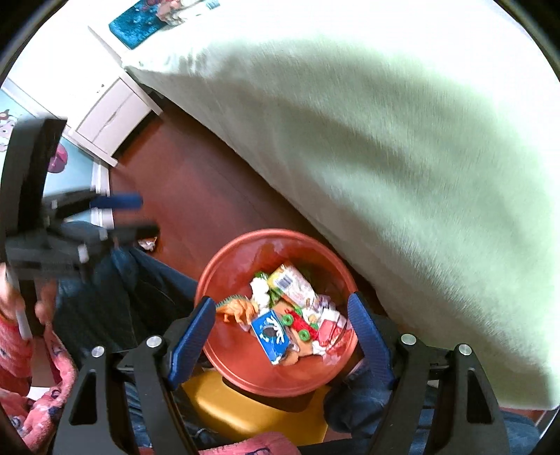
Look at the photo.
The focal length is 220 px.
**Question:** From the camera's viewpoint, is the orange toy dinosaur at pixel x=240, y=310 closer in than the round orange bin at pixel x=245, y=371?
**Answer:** no

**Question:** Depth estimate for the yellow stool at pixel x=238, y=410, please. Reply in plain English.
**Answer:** The range from the camera to the yellow stool at pixel x=238, y=410 is 0.268 meters.

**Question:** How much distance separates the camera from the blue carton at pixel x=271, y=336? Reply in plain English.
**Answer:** The blue carton at pixel x=271, y=336 lies at roughly 0.326 meters from the camera.

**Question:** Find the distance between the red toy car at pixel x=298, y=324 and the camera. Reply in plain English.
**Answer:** The red toy car at pixel x=298, y=324 has a depth from the camera of 0.362 meters.

